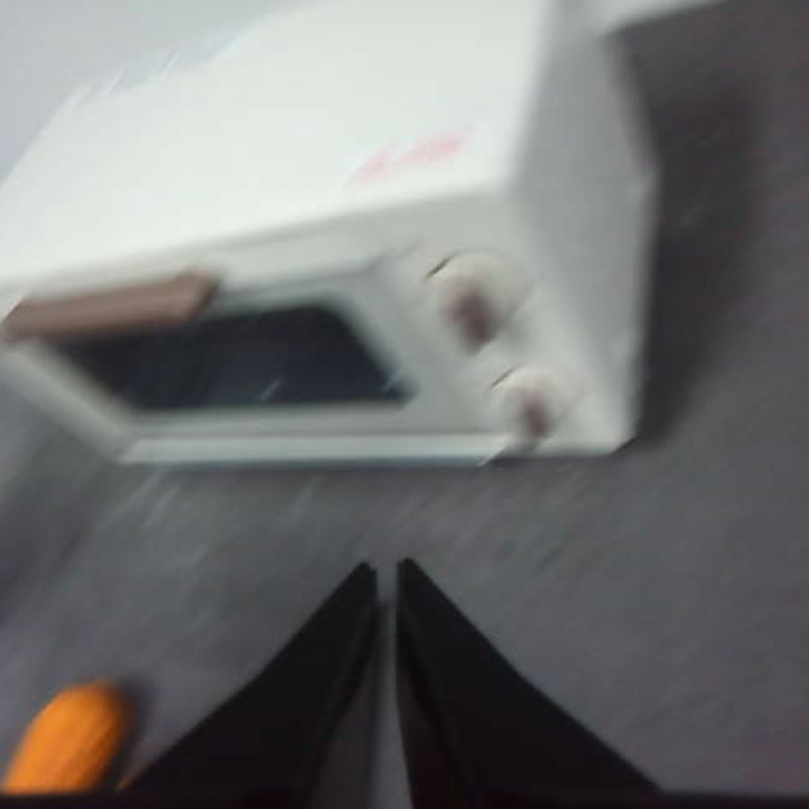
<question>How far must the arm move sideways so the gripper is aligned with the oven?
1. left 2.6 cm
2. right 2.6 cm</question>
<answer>1</answer>
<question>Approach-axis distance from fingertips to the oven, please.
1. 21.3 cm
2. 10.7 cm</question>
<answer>1</answer>
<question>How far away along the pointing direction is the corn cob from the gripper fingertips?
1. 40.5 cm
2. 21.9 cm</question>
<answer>2</answer>
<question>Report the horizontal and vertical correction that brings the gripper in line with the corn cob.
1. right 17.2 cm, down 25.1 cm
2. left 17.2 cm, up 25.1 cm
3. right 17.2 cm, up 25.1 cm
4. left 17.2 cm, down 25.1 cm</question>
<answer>4</answer>
